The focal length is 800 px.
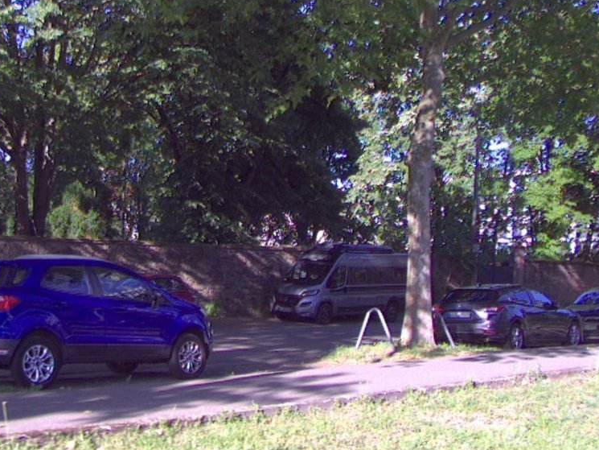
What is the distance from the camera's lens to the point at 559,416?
7.78m

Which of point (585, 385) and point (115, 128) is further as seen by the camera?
point (115, 128)

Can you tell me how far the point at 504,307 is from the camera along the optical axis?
17853 millimetres

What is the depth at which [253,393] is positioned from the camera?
8.65 metres

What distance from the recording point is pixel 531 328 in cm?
1848

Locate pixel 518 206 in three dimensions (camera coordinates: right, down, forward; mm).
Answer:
(11388, -884, 47310)

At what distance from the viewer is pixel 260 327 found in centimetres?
2192

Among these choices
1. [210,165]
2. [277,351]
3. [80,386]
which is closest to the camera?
[80,386]

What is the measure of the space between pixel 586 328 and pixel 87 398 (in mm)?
15005

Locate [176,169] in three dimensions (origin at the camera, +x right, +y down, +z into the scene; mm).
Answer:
(-4553, -2002, 29703)

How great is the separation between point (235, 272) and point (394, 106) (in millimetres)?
37840

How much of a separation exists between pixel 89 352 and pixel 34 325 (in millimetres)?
953

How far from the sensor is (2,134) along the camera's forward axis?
21345 millimetres

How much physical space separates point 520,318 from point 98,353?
1096cm

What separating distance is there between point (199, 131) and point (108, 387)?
17.9 m

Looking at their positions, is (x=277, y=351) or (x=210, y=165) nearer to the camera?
(x=277, y=351)

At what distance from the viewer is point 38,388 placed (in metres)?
9.09

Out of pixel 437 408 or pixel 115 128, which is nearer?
pixel 437 408

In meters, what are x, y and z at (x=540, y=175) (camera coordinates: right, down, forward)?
(13.09, -2.58, 49.86)

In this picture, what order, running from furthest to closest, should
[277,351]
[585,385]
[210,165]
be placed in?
1. [210,165]
2. [277,351]
3. [585,385]

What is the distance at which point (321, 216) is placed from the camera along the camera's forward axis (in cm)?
3665

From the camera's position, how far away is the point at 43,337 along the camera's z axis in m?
9.29

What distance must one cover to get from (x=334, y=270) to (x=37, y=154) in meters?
10.8
